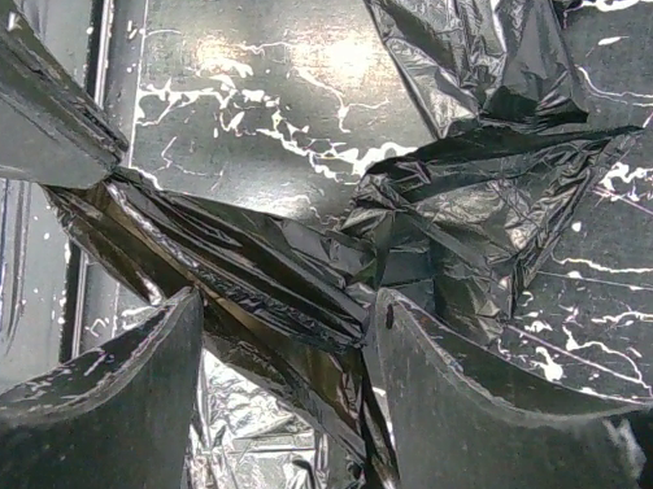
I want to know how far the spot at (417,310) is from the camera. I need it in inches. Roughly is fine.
about 5 in
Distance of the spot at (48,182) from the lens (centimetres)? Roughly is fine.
about 12 cm
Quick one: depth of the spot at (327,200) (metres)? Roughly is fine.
about 0.32 m
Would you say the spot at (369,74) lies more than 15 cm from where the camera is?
yep
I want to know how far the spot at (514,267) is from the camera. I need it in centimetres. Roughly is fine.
about 30 cm
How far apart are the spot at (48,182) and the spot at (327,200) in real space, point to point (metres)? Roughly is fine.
about 0.21 m
